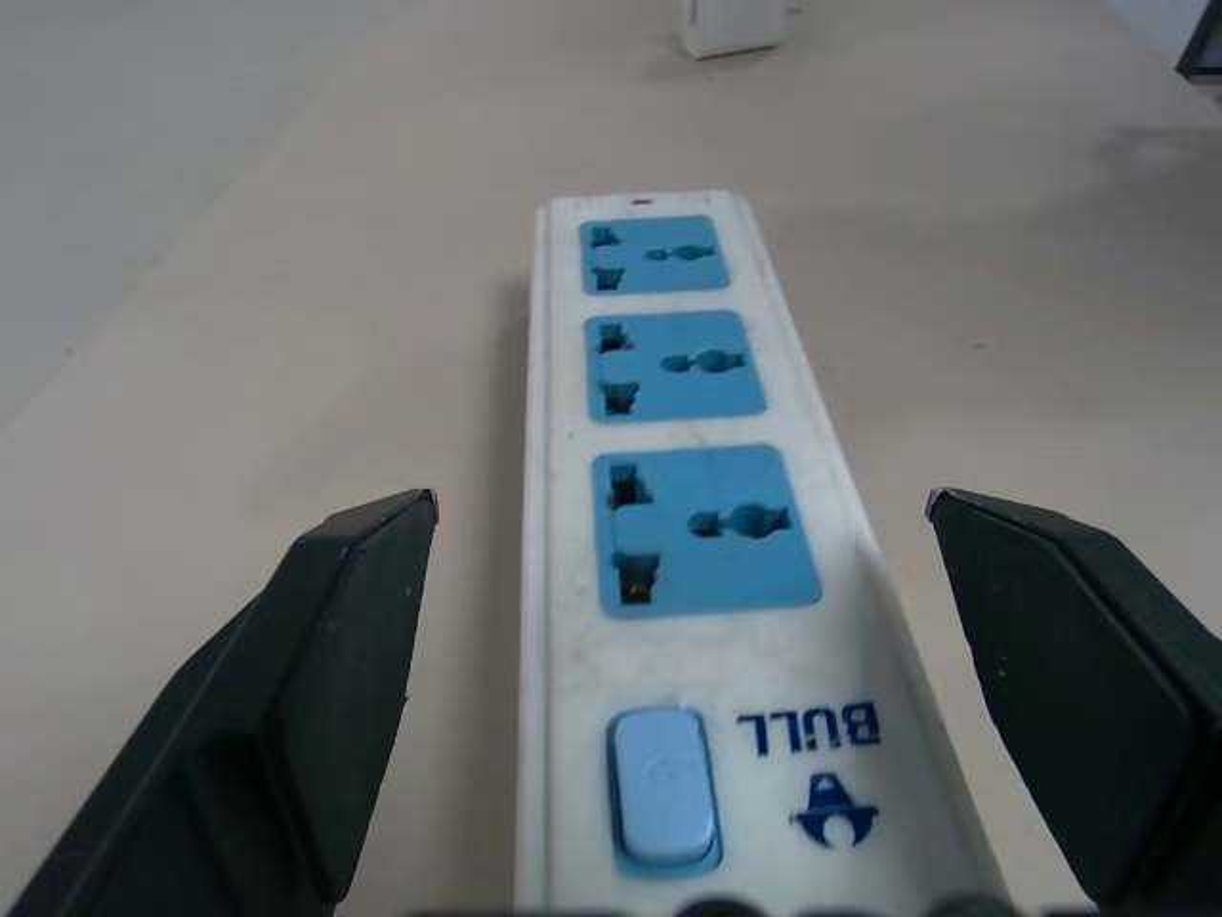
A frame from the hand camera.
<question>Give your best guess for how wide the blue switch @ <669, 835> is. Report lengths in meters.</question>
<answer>~0.011 meters</answer>
